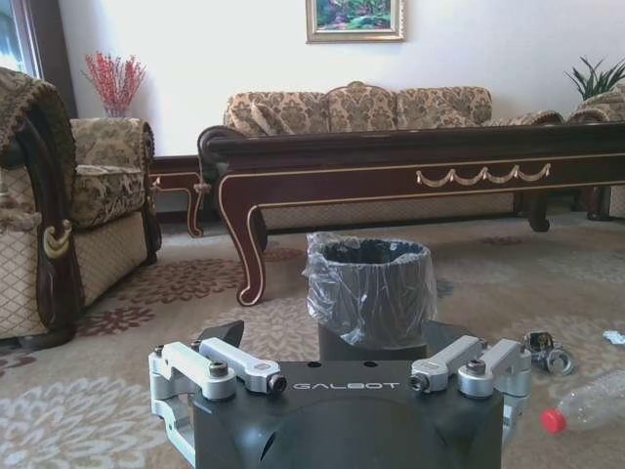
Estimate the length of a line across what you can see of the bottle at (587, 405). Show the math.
Actual size: about 6.5 cm
Edge pixels: (578, 388), (598, 426)
Size in the image = sqrt((598 - 578)^2 + (426 - 388)^2) = 43 px
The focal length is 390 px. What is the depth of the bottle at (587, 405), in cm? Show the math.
Depth = focal length * actual size / size in the image = 390 * 6.5 / 43 = 59.0 cm
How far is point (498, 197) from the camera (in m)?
2.423
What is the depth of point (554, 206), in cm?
285.5
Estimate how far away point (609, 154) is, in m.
1.246
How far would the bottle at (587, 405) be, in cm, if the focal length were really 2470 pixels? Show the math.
Depth = focal length * actual size / size in the image = 2470 * 6.5 / 43 = 373.4 cm
